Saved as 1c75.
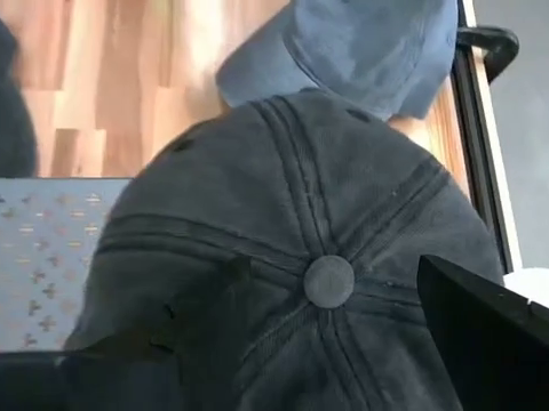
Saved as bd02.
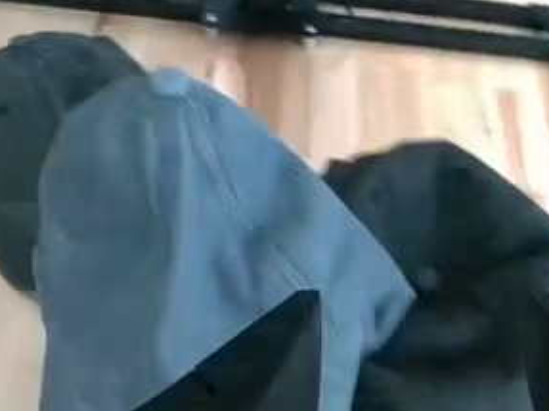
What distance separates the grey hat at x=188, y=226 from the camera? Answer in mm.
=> 283 mm
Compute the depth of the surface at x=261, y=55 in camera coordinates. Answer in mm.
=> 687 mm
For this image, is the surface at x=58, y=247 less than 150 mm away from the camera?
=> nope
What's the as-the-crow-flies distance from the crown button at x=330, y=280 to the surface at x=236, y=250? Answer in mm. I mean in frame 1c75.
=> 28 mm
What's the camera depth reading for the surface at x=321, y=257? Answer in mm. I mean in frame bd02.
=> 287 mm
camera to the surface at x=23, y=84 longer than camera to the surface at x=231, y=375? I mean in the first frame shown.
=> yep
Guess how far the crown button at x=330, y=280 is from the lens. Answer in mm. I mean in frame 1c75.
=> 103 mm
